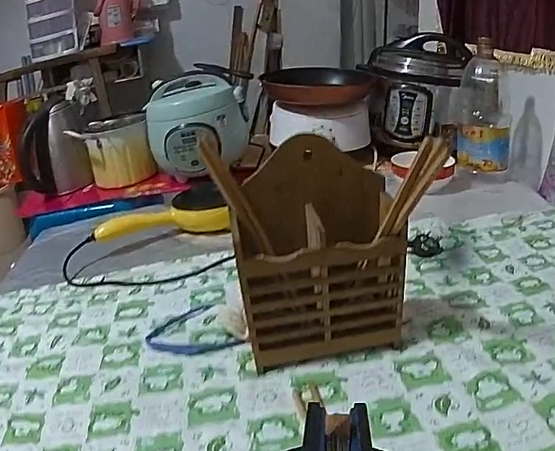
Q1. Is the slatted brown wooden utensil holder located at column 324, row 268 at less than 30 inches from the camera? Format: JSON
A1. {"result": true}

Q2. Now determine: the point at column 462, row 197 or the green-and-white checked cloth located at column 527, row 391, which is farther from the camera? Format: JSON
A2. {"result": "point at column 462, row 197"}

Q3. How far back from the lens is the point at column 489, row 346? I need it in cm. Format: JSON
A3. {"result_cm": 40.9}

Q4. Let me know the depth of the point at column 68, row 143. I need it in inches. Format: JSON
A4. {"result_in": 40.2}

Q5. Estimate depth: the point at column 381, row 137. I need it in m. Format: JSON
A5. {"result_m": 1.048}

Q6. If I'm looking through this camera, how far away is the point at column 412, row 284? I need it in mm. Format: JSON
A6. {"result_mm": 534}

